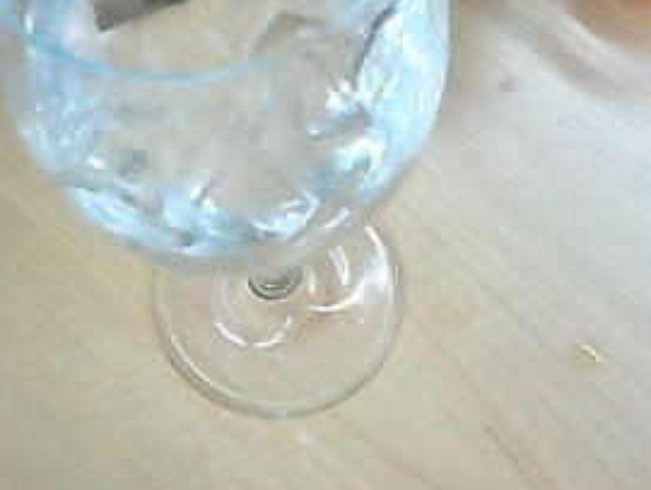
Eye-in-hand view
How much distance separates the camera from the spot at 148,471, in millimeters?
approx. 316 mm
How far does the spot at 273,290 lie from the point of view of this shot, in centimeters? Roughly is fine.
approx. 33 cm
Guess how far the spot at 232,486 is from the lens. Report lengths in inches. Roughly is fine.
approx. 12 in
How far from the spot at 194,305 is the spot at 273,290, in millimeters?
approx. 24 mm
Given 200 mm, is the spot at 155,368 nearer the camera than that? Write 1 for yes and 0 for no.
0
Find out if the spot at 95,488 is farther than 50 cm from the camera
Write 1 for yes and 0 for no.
0
